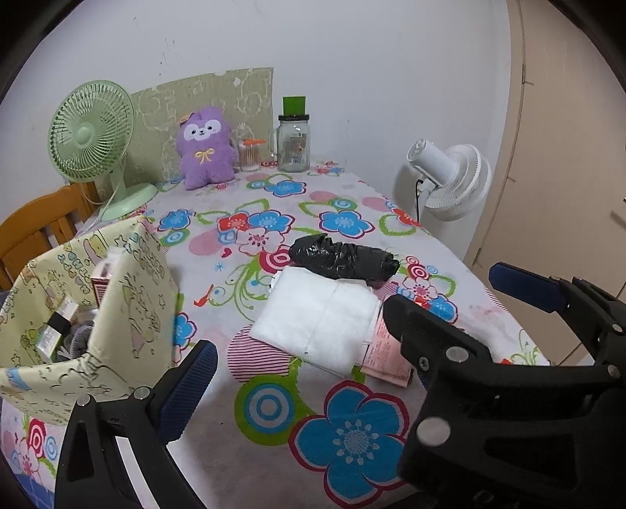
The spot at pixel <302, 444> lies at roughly 0.132 metres from the camera.
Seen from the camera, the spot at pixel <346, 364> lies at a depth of 0.167 metres.
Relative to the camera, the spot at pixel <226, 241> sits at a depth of 0.311 metres.
